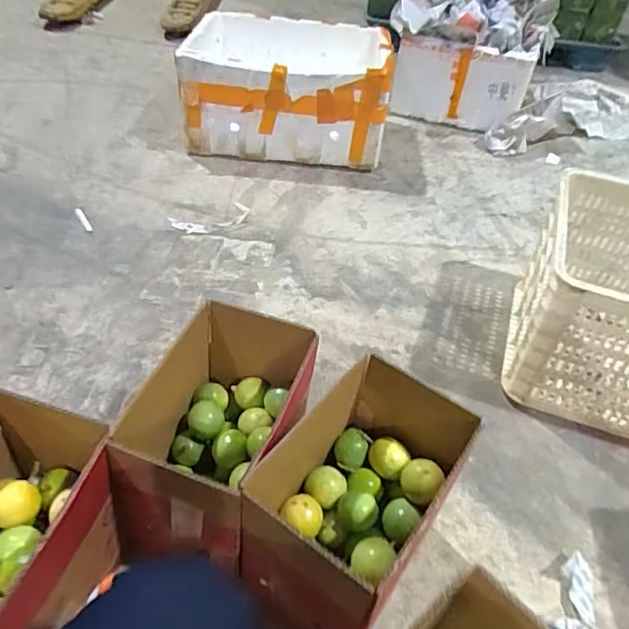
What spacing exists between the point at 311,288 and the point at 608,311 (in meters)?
0.637

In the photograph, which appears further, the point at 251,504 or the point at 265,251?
the point at 265,251

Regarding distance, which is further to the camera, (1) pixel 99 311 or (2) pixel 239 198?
(2) pixel 239 198

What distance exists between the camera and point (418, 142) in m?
1.938

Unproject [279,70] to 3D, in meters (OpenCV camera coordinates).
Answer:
(-0.098, -0.676, 1.515)

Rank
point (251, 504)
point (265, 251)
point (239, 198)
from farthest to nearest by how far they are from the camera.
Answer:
point (239, 198) > point (265, 251) > point (251, 504)

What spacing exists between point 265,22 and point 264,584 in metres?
1.784

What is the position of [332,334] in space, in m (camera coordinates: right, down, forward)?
(0.039, 0.042, 1.173)

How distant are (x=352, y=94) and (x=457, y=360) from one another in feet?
2.749

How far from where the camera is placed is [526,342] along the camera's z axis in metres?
1.003

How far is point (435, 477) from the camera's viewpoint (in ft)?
2.370

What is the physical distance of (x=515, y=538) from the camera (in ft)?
2.884

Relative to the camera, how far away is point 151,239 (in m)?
1.402

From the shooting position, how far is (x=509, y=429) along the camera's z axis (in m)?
1.035

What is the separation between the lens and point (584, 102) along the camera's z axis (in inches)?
82.92

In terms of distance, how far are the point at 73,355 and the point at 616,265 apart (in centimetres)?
120.7

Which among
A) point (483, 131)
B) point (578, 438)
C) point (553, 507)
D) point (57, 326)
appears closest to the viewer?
point (553, 507)

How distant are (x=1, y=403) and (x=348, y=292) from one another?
0.811m

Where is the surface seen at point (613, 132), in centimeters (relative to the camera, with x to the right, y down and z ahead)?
(112.3, -68.5, 205.2)

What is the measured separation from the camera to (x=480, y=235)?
1.547m

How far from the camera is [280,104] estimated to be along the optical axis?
1.569 m

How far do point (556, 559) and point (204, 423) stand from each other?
585mm

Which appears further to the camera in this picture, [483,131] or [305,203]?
[483,131]
